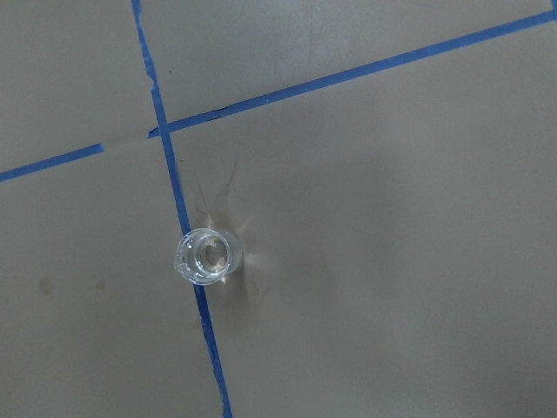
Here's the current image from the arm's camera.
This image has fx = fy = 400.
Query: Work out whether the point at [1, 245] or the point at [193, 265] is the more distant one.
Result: That's the point at [1, 245].
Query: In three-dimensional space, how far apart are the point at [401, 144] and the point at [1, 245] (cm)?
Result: I get 44.1 centimetres.
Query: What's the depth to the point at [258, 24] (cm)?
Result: 41.4 centimetres or so.
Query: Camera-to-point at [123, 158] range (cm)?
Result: Close to 42.8 centimetres.
